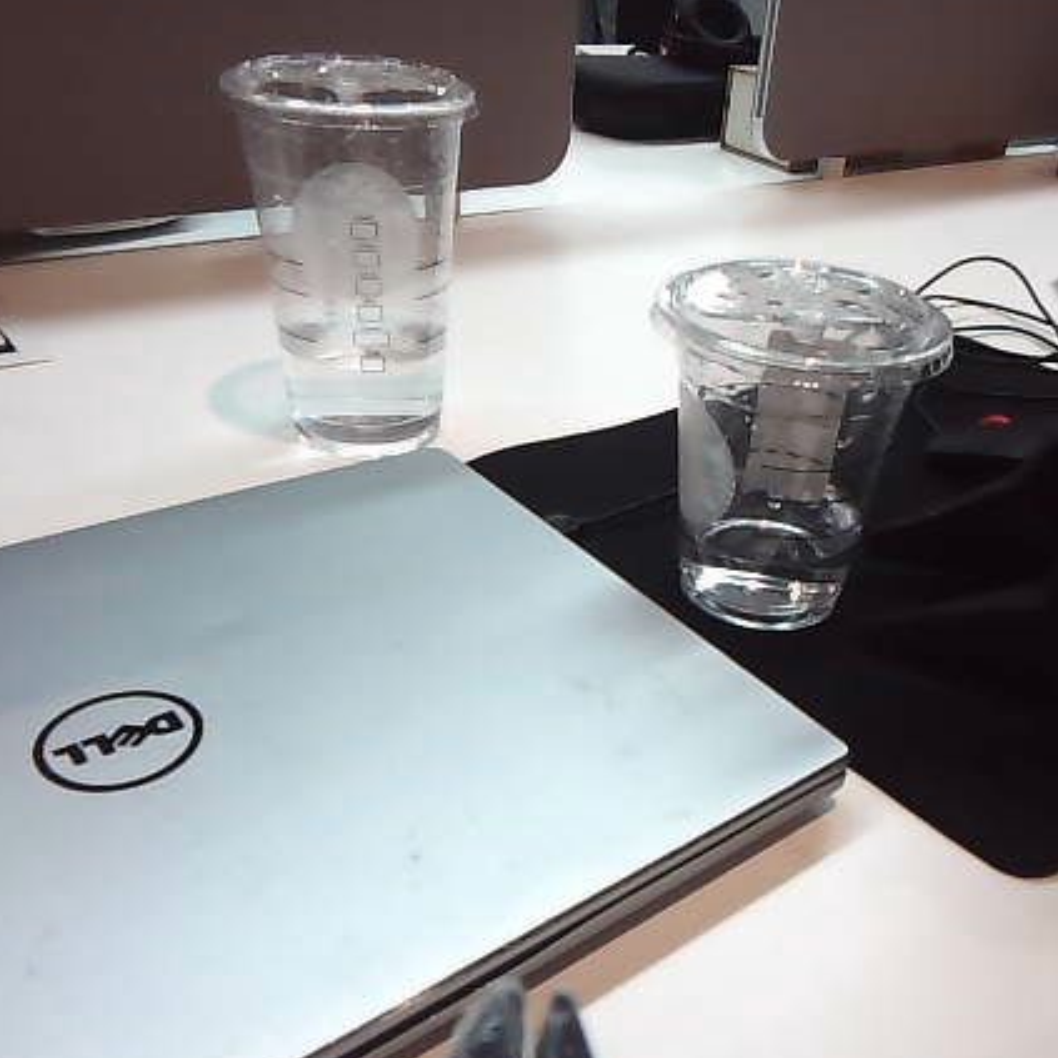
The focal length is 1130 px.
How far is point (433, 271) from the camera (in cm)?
46.4
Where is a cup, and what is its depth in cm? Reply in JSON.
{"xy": [804, 356], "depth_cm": 33.2}
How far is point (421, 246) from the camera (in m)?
0.451
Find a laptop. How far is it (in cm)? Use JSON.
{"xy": [213, 786], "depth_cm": 28.6}
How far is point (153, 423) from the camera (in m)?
0.497
